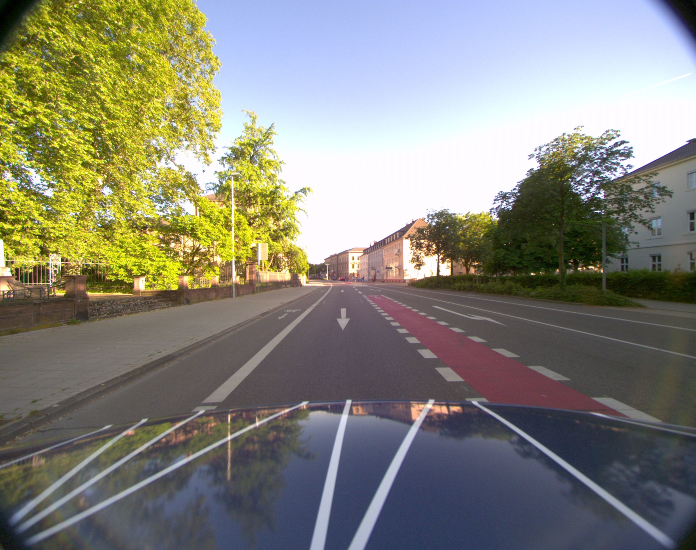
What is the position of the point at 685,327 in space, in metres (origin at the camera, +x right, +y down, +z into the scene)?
(10.53, 1.57, 7.66)

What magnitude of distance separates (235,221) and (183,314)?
9.05 meters

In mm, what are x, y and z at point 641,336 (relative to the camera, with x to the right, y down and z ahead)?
(7745, 1541, 6479)

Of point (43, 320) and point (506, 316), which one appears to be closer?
point (43, 320)

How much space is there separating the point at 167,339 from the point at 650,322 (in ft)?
51.0

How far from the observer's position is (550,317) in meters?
9.30

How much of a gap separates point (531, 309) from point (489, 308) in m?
1.86

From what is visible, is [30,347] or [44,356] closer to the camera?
[44,356]

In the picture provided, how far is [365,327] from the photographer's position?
26.0 feet

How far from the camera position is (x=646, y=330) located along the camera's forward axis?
7.20 metres

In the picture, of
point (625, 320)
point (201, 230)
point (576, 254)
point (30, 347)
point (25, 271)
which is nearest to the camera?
point (30, 347)

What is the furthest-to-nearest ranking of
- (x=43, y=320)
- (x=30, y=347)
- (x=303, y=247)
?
1. (x=303, y=247)
2. (x=43, y=320)
3. (x=30, y=347)

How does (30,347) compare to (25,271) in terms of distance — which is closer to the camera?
(30,347)

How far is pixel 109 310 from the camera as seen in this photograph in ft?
30.2

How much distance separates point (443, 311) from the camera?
11.1 m

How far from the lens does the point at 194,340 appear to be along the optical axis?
6378mm

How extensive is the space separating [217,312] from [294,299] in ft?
24.0

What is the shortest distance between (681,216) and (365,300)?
34840mm

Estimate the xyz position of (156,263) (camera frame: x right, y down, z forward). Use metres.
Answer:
(-11.76, -0.87, 14.90)

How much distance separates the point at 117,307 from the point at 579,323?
17151 mm

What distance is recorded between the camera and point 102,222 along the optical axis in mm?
26416

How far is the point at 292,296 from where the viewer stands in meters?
20.1

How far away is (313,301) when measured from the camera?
17152mm
